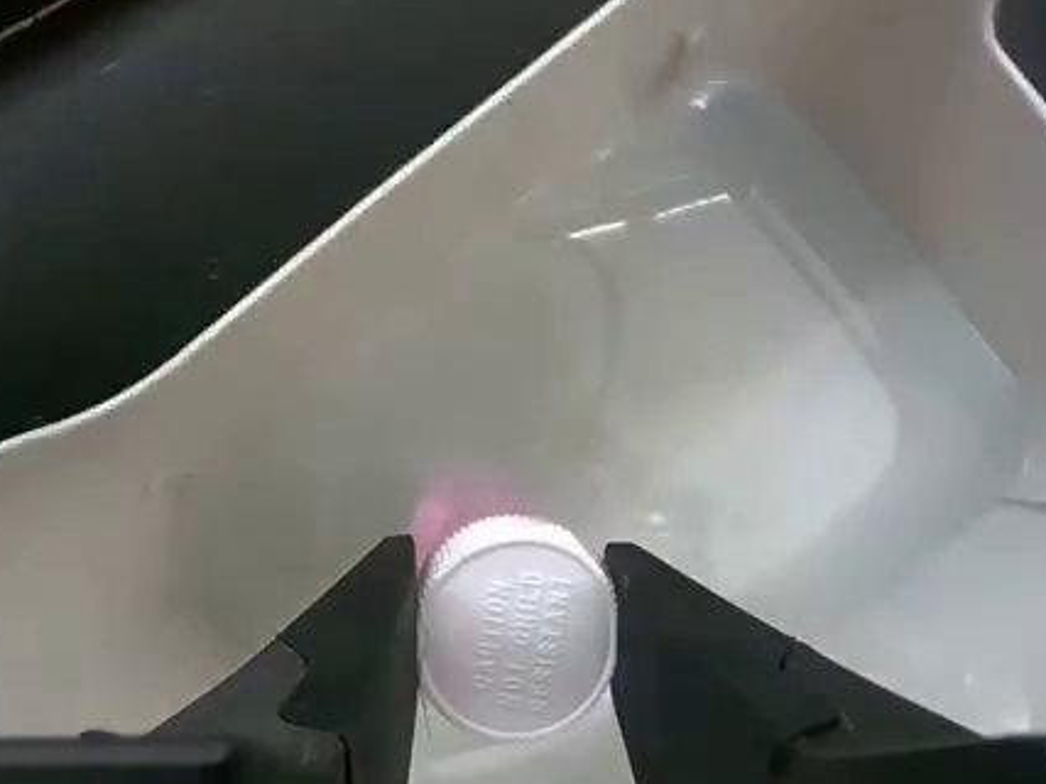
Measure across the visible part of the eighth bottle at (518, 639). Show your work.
Real size: about 2.7 cm
Edge pixels: (518, 515), (518, 738)
Size in pixels = 738 - 515 = 223 px
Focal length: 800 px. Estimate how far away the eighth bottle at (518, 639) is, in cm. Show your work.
Depth = focal length * real size / size in pixels = 800 * 2.7 / 223 = 9.7 cm
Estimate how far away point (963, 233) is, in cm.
16.2
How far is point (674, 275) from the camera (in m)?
0.180
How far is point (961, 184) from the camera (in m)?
0.154
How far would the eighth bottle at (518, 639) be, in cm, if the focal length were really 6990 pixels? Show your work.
Depth = focal length * real size / size in pixels = 6990 * 2.7 / 223 = 84.6 cm
